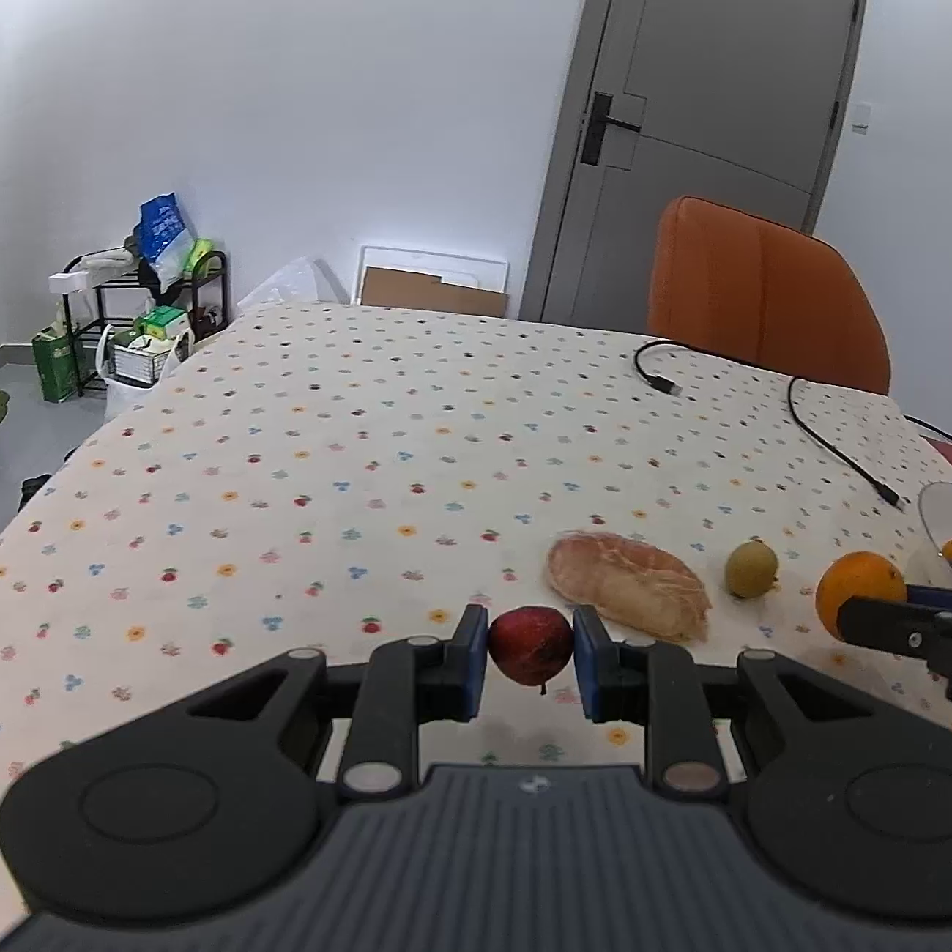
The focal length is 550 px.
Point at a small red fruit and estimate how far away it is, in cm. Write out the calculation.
Location: (529, 639)
Opposite edges: (530, 606), (530, 685)
Apparent size = 685 − 606 = 79 px
True size ≈ 2.0 cm
Distance from the camera = focal length × true size / apparent size = 550 × 2.0 / 79 = 13.9 cm
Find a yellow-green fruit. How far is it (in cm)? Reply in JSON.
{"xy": [752, 567], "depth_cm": 23.3}
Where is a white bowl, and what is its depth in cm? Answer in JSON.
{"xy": [951, 510], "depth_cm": 30.7}
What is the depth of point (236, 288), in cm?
156.3
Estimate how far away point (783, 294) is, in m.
0.679
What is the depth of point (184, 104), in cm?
115.7
